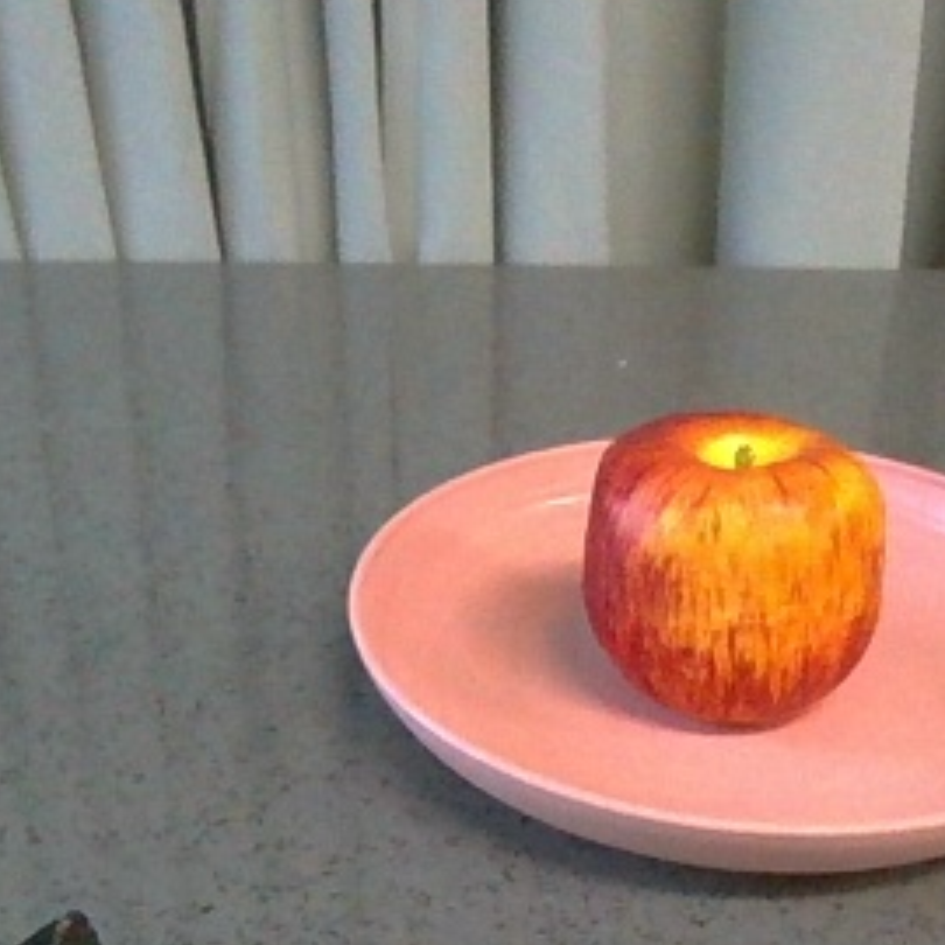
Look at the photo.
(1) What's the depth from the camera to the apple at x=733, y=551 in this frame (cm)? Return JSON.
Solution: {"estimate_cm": 29.7}
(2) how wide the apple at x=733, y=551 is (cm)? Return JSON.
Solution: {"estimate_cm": 6.6}
